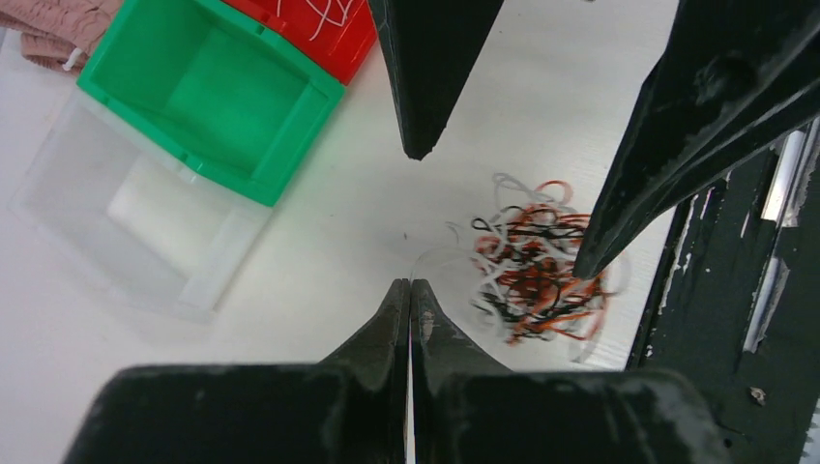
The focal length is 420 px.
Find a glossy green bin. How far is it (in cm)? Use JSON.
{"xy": [194, 72], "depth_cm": 40.5}
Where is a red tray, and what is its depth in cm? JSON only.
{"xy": [323, 28], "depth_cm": 37.9}
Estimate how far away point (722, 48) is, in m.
0.07
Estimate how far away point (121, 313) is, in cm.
41.2
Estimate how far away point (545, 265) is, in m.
0.33
